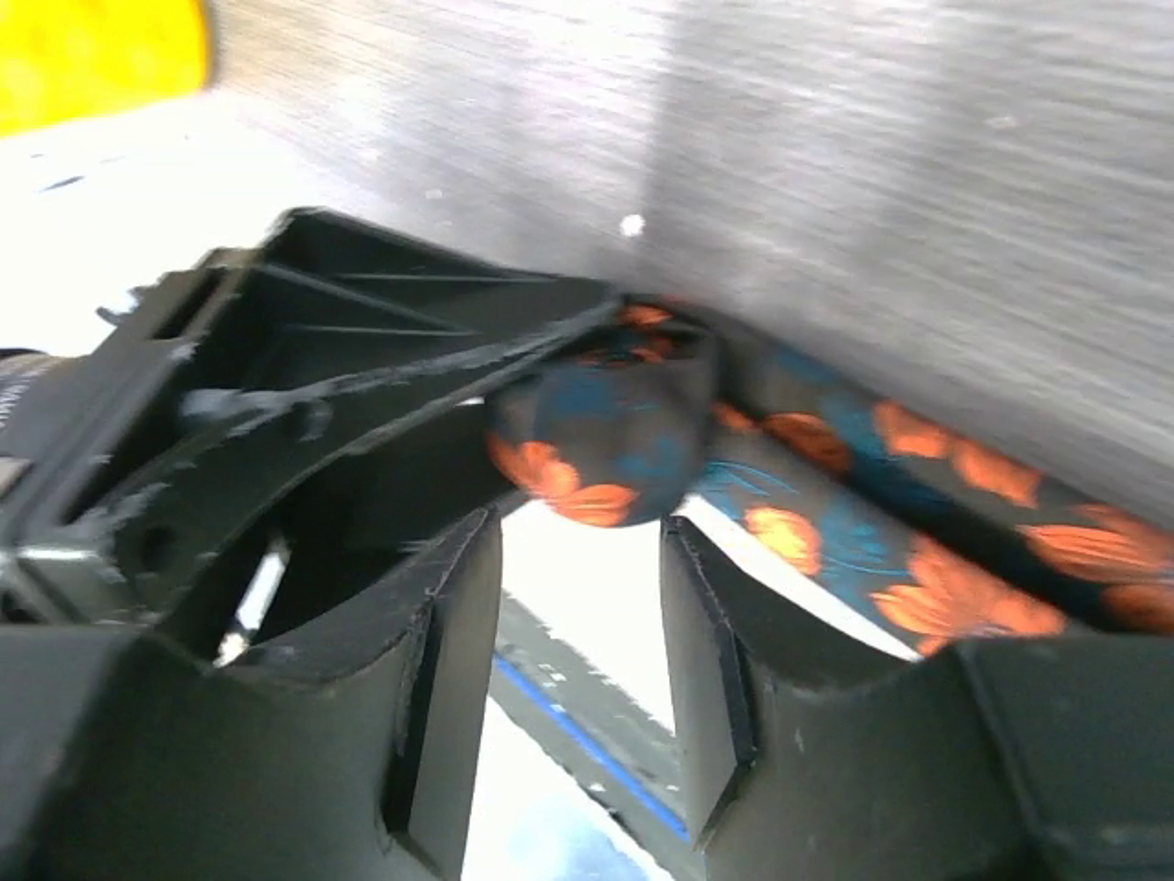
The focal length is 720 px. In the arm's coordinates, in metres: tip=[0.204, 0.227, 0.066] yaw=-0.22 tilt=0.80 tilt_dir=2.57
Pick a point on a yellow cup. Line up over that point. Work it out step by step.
Yellow cup: pixel (79, 59)
Spot straight below the gripper: (647, 477)
Error right in the image ≈ -0.237 m
Error up in the image ≈ 0.063 m
Image right, in the arm's axes = (cos(yaw), sin(yaw)) = (cos(-0.22), sin(-0.22)) = (0.976, -0.218)
Image up, in the arm's axes = (-sin(yaw), cos(yaw)) = (0.218, 0.976)
Move = error right × image right + error up × image up = -0.237 × (0.976, -0.218) + 0.063 × (0.218, 0.976) = (-0.218, 0.113) m
New position = tip + move = (0.204, 0.227) + (-0.218, 0.113) = (-0.014, 0.340) m
Length of the move = √((-0.218)² + 0.113²) = 0.246 m
Already lined up (within 0.02 m)? 0.246 ≥ 0.02, so no
